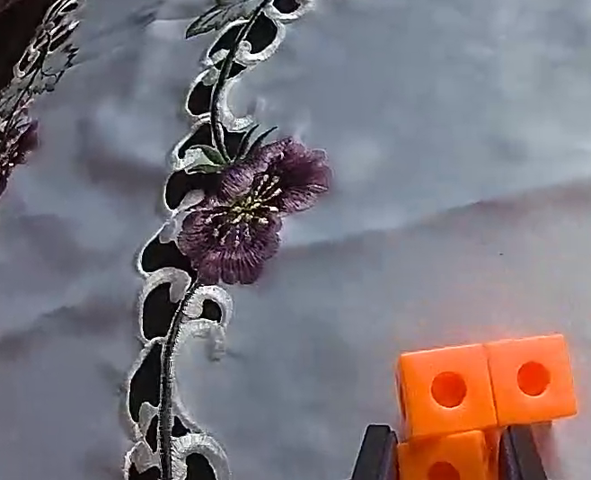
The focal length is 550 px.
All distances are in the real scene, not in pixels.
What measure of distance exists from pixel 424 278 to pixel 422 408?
0.05 m

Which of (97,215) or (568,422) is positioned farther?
(97,215)

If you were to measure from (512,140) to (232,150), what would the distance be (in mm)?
107

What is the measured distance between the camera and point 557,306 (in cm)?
13.7

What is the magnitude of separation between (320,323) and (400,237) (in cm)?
3.6

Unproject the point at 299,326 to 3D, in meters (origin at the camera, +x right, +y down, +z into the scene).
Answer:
(0.001, 0.026, 0.167)

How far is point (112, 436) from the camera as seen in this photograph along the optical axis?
6.95 inches

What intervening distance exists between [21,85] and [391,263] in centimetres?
30.4

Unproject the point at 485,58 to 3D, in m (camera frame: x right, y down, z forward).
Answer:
(0.067, -0.069, 0.189)

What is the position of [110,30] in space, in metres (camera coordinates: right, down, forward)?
(-0.122, -0.130, 0.316)

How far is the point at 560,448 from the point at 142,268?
0.16 meters

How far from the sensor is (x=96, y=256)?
22.1cm

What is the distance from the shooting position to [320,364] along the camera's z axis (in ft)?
0.52

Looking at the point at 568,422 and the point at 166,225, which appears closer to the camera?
the point at 568,422

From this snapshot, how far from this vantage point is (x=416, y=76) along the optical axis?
0.20m

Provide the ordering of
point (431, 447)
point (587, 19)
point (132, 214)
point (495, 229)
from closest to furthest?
point (431, 447), point (495, 229), point (587, 19), point (132, 214)

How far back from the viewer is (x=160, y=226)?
0.696 ft

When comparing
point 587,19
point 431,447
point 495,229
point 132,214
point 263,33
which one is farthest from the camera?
point 263,33

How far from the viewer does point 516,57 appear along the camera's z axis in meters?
0.18

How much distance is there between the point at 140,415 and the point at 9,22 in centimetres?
45.6

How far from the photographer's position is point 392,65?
206mm

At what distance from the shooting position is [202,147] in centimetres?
22.3
